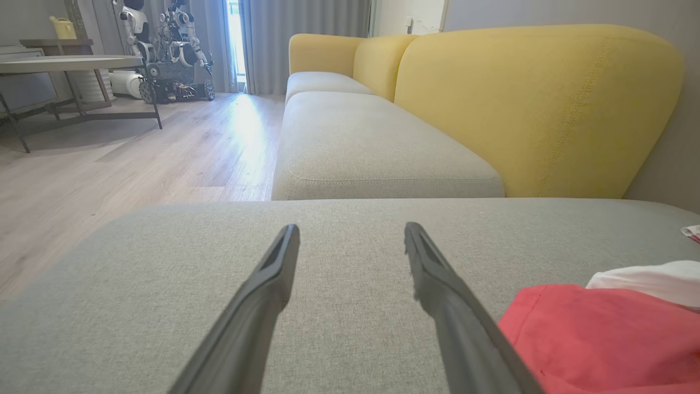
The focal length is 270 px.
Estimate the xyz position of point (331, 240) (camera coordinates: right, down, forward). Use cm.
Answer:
(-2.3, 3.7, 31.3)

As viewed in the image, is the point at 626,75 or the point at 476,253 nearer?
the point at 476,253

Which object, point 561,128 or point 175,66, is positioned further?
point 175,66

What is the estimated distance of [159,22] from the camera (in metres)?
2.623

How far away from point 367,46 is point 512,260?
2.239 m

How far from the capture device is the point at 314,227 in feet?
1.111

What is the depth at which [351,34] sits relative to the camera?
3209mm

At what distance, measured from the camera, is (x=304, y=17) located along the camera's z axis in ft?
10.004

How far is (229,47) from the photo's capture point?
10.053 ft

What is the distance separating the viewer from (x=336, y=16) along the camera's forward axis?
3092mm

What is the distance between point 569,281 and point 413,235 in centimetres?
27.5

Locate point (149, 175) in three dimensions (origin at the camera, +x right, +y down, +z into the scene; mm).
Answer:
(-947, -155, 1231)

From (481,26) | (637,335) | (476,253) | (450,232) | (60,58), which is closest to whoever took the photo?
(637,335)

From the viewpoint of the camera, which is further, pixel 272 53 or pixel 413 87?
pixel 272 53

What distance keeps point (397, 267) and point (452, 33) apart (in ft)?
3.765

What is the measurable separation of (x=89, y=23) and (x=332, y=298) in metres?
3.967

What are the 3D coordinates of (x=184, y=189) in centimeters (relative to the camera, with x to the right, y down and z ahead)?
(-72.9, -8.6, 115.4)

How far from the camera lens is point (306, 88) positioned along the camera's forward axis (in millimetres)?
1586

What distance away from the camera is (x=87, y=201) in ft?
3.324

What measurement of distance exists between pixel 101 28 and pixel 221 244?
13.039 feet

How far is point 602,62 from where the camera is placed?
502 millimetres

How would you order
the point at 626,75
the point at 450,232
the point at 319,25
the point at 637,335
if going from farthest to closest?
the point at 319,25 > the point at 626,75 > the point at 450,232 > the point at 637,335

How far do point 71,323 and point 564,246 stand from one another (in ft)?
1.670
